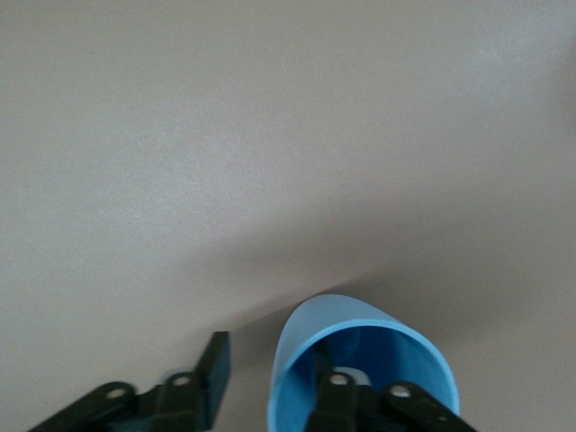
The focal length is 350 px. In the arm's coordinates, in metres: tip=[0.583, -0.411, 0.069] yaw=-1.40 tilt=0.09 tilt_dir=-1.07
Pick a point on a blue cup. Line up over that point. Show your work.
Blue cup: at (360, 355)
Spot straight below the gripper: (268, 351)
Gap right in the image ~ 0.060 m
Gap up in the image ~ -0.031 m
Image right, in the arm's axes = (cos(yaw), sin(yaw)) = (cos(-1.40), sin(-1.40)) = (0.170, -0.985)
Image up, in the arm's axes = (-sin(yaw), cos(yaw)) = (0.985, 0.170)
Move = gap right * image right + gap up * image up = 0.060 * (0.170, -0.985) + (-0.031) * (0.985, 0.170) = (-0.020, -0.064) m
Target = tip + move = (0.583, -0.411) + (-0.020, -0.064) = (0.563, -0.475) m
Length of the move = sqrt((-0.020)**2 + (-0.064)**2) = 0.067 m
Lined up to begin with (within 0.02 m)? 0.067 >= 0.02, so no
